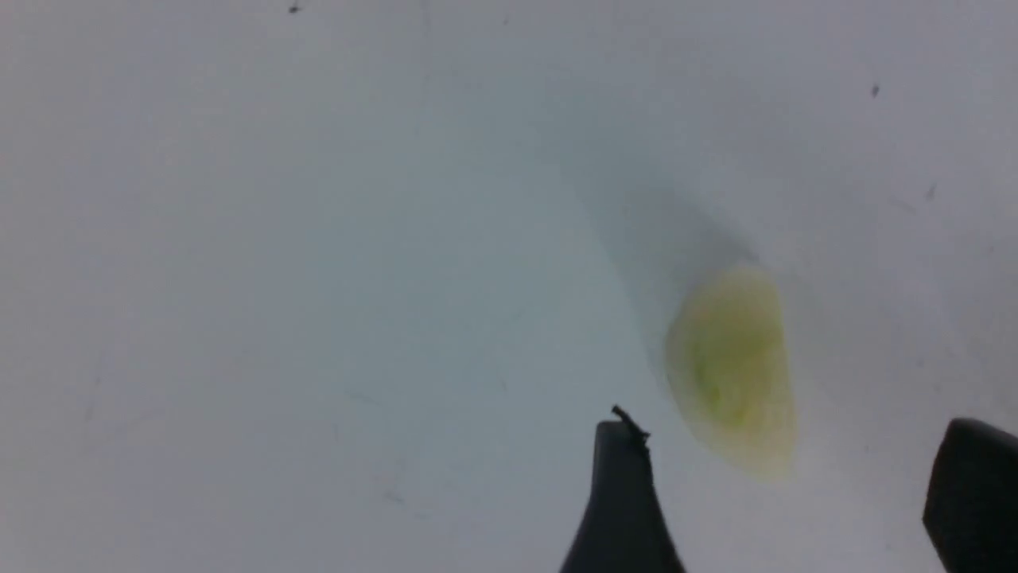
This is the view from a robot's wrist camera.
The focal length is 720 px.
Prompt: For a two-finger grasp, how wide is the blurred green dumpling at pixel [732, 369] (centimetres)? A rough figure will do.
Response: I'd estimate 4 cm.

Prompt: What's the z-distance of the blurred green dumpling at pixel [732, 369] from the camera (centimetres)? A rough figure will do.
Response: Roughly 21 cm from the viewpoint.

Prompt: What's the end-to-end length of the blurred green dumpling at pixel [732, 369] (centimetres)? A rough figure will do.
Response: Approximately 6 cm.

